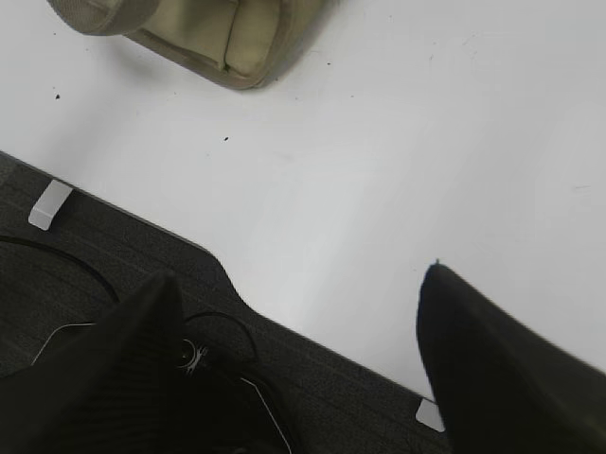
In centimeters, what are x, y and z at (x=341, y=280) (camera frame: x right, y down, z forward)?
(2.4, 4.8, 31.3)

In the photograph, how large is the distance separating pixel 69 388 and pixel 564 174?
0.350 m

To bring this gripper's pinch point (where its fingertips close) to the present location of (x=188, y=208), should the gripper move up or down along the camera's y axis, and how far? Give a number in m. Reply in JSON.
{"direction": "up", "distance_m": 0.026}

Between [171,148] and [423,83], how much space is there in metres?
0.200

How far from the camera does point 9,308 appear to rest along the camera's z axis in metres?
1.018

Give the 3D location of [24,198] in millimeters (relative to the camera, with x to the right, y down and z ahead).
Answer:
(-649, -27, 1084)

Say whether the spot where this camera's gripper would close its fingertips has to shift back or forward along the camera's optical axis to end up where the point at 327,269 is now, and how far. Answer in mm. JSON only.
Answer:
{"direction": "forward", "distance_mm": 195}

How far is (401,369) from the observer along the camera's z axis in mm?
293

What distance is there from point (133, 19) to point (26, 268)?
94.1cm

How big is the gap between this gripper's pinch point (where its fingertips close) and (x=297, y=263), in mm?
197

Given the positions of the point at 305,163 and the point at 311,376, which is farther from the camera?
the point at 311,376

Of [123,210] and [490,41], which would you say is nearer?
[123,210]

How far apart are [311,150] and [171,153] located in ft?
0.340

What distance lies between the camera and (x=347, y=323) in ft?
0.995

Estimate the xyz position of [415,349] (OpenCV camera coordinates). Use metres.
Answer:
(0.070, 0.089, 0.297)

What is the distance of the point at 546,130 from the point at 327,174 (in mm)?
167

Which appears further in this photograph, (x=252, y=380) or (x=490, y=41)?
(x=252, y=380)

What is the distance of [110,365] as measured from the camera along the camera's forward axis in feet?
0.263

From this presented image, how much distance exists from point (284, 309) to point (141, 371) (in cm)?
21.6

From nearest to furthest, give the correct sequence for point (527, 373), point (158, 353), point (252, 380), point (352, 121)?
1. point (527, 373)
2. point (158, 353)
3. point (352, 121)
4. point (252, 380)

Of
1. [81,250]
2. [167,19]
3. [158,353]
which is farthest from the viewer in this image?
[81,250]

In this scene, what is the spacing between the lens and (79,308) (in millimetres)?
1005

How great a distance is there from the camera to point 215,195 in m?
0.335

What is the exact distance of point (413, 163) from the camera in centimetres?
34.2

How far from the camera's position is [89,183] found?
13.33 inches

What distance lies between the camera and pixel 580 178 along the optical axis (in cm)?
33.5

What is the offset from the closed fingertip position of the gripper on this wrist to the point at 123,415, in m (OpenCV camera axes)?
(-0.032, 0.013, -0.035)
